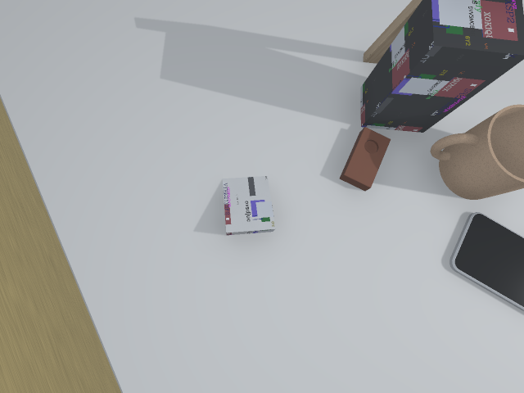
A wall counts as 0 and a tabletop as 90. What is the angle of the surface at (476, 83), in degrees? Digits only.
0
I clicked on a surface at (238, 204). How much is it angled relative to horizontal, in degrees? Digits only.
21
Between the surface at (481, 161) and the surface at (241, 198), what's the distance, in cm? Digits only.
24
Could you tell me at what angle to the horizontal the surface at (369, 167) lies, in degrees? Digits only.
0
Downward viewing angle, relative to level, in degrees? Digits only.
77
